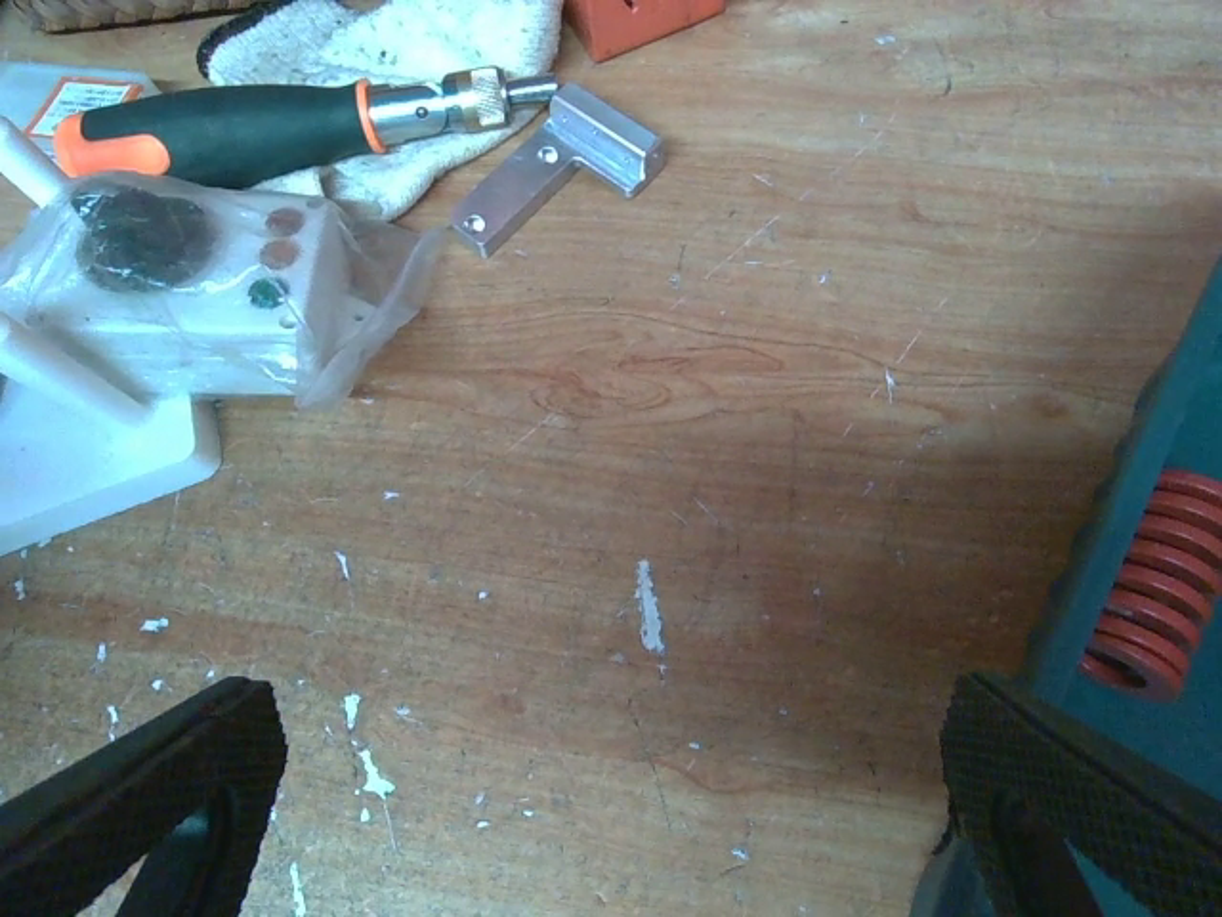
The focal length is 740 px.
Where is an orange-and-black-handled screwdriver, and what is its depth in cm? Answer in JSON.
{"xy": [249, 132], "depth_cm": 26.8}
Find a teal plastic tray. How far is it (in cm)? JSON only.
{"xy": [1165, 402], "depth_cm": 15.2}
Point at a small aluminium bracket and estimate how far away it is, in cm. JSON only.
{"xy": [564, 169], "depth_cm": 27.6}
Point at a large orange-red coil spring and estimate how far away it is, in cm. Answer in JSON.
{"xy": [1152, 581], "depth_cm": 17.0}
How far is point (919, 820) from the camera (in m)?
0.184
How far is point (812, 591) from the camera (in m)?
0.210
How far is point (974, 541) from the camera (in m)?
0.210
